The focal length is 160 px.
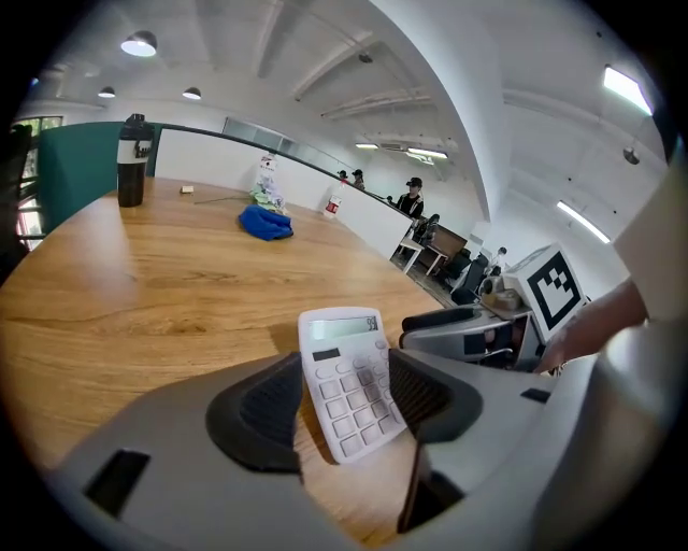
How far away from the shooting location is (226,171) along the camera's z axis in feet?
1.714

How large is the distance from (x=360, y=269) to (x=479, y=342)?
35.0 centimetres

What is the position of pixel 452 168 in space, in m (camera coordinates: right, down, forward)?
(2.997, -2.941, 3.520)

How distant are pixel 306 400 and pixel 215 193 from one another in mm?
674

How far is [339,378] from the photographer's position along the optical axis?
0.456ft

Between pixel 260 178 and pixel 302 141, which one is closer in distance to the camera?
pixel 260 178

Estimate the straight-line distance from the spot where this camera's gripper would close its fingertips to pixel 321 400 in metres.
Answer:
0.062

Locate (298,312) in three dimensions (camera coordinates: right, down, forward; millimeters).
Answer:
(-64, 54, 219)

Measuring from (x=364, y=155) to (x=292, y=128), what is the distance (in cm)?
253.9

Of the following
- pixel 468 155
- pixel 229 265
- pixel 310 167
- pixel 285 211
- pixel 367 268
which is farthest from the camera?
pixel 468 155

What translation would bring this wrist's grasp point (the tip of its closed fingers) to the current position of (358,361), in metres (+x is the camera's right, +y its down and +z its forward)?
(0.008, 0.040, 0.051)

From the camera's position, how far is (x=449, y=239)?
12.903ft

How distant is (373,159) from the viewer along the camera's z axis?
4.872 metres

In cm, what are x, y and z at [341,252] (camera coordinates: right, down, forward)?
(-0.8, -6.7, 48.9)

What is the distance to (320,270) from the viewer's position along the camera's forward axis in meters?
0.343

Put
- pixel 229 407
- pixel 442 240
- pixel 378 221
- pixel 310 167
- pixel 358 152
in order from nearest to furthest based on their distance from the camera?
pixel 229 407 → pixel 310 167 → pixel 378 221 → pixel 442 240 → pixel 358 152

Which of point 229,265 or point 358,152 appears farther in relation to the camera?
point 358,152

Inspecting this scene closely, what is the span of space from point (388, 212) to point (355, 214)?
303 mm

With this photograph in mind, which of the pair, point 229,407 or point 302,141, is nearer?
point 229,407

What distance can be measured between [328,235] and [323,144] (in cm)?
566.5

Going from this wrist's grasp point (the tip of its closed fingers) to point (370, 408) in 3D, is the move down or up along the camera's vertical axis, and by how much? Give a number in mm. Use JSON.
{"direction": "down", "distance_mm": 71}

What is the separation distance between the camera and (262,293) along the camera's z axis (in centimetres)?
21.6

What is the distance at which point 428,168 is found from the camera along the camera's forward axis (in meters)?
4.074

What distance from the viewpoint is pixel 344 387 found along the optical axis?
134 mm

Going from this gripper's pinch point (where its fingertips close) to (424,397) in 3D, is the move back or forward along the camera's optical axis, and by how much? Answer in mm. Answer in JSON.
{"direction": "back", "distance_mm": 54}

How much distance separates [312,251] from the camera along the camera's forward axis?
404 mm

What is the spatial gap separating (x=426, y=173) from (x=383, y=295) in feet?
17.902
